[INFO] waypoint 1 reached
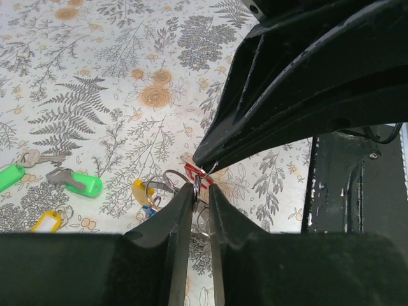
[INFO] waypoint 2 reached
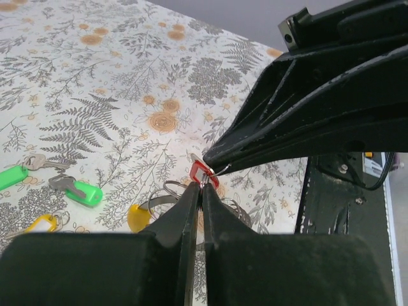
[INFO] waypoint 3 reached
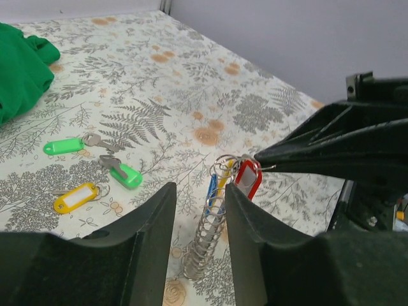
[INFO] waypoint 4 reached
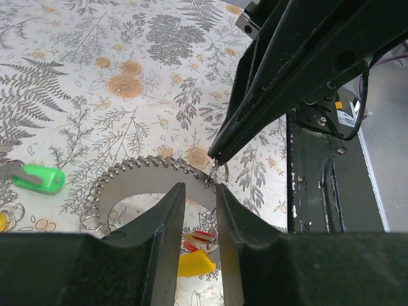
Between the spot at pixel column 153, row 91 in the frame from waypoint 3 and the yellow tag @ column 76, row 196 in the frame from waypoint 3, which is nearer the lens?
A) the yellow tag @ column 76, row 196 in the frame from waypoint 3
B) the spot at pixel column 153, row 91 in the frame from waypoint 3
A)
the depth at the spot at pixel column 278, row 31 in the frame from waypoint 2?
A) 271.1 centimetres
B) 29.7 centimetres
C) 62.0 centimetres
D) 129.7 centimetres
C)
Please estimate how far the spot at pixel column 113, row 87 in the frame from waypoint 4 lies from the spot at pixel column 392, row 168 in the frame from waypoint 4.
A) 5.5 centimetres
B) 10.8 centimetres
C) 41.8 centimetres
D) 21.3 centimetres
C)
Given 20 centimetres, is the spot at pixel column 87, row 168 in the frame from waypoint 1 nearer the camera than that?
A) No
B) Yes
A)
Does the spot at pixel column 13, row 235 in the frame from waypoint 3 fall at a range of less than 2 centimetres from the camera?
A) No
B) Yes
A)
